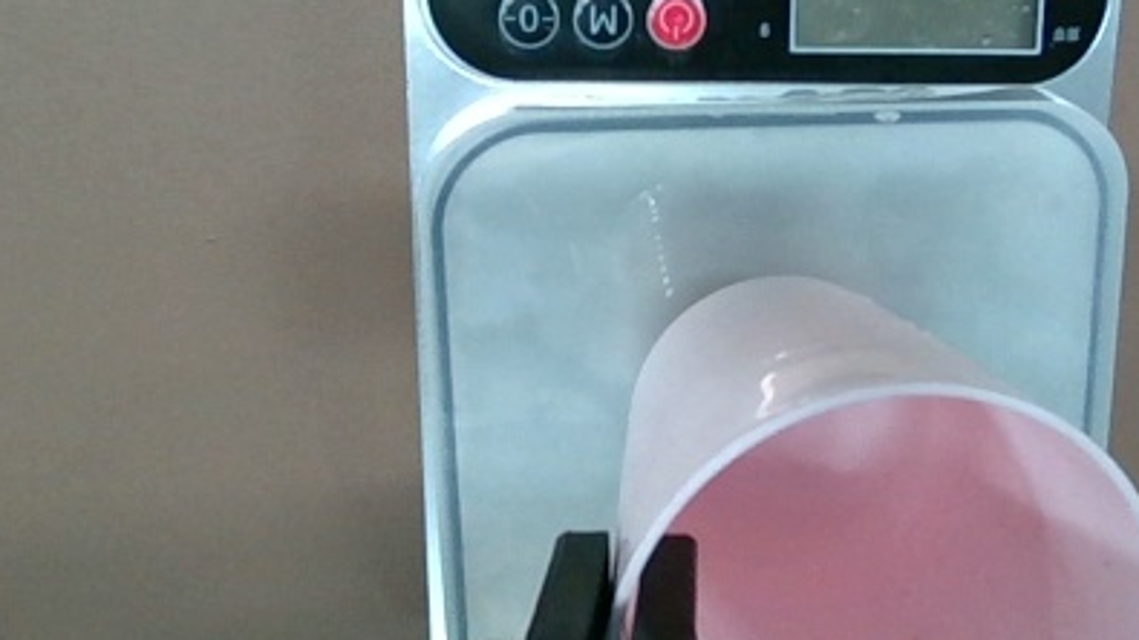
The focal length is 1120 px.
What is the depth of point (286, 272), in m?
0.244
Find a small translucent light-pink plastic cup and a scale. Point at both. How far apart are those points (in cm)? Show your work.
Small translucent light-pink plastic cup: pixel (906, 529), depth ≈ 21.2 cm
Scale: pixel (716, 56), depth ≈ 22.6 cm
Difference across the image ≈ 9.8 cm
Depth difference = 22.6 - 21.2 = 1.4 cm
Total distance = √(difference across the image² + depth difference²) = √(9.8² + 1.4²) = 9.9 cm
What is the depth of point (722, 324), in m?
0.203
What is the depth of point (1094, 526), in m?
0.168
